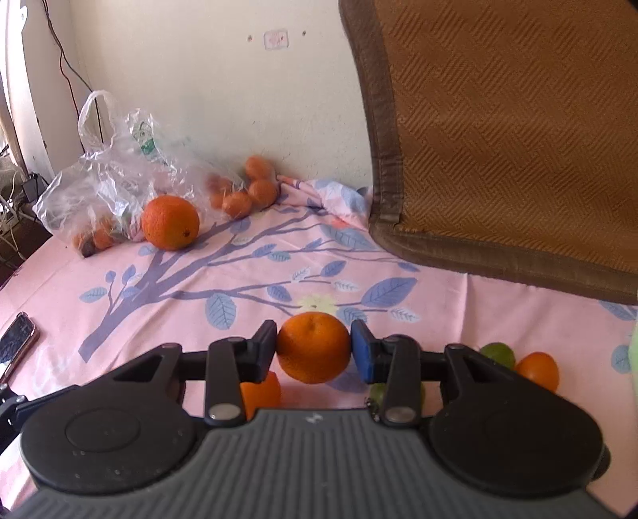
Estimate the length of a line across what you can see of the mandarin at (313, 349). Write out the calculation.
Real size ≈ 3.5 cm
Endpoints: (313, 311), (313, 384)
Apparent size = 384 - 311 = 73 px
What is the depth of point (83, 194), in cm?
34.9
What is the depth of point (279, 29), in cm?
27.5
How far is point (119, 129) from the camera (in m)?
0.326
